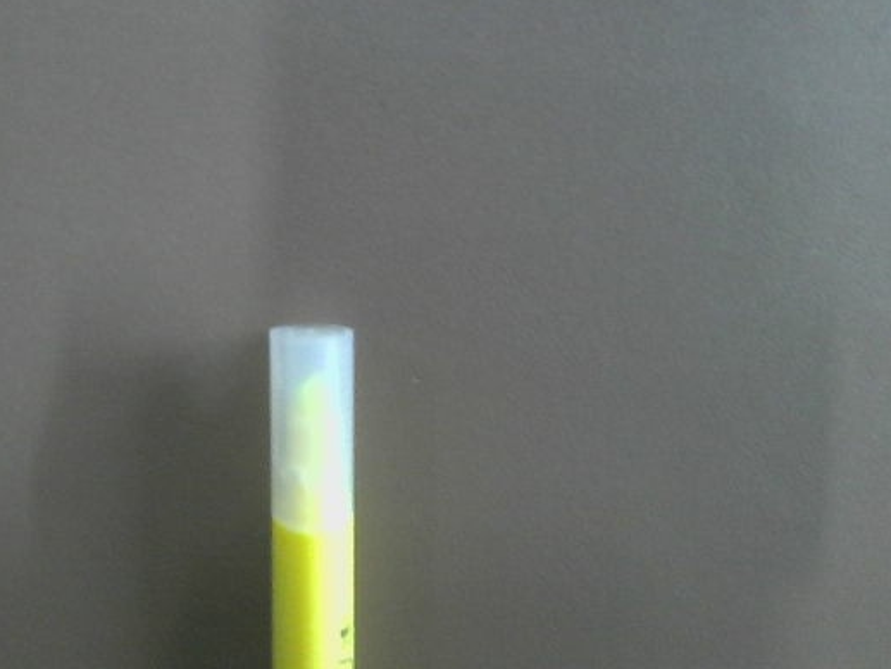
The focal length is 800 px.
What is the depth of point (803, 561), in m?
0.163
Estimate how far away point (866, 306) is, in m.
0.159
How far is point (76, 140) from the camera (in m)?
0.153
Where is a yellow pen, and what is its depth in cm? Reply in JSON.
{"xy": [309, 356], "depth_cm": 15.1}
